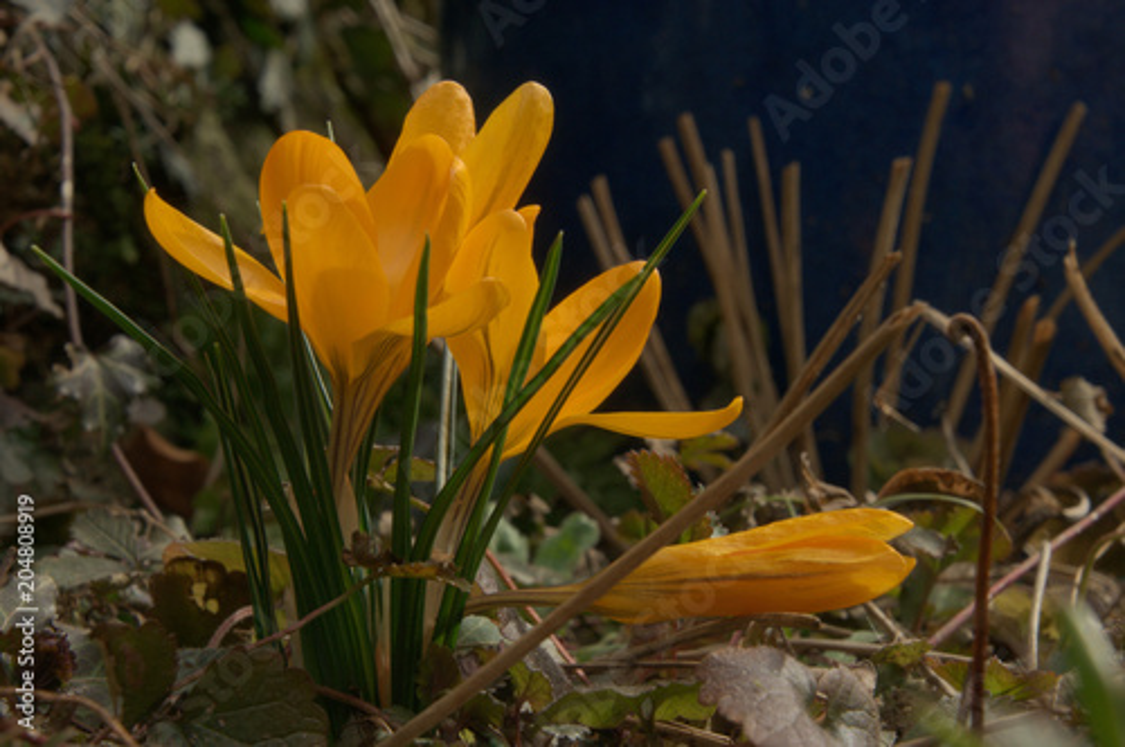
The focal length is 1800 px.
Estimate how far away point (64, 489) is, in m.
0.51
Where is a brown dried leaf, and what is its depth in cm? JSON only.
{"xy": [934, 484], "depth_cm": 41.9}
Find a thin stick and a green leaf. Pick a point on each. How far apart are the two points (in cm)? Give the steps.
Thin stick: pixel (988, 500), depth ≈ 29.3 cm
Green leaf: pixel (628, 705), depth ≈ 30.9 cm
Gap across the image ≈ 6.8 cm
Depth gap = 30.9 − 29.3 = 1.6 cm
Total distance = √(gap across the image² + depth gap²) = √(6.8² + 1.6²) = 7.0 cm
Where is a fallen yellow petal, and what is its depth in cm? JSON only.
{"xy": [754, 572], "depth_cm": 30.0}
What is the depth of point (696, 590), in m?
0.30
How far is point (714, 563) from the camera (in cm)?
30.3
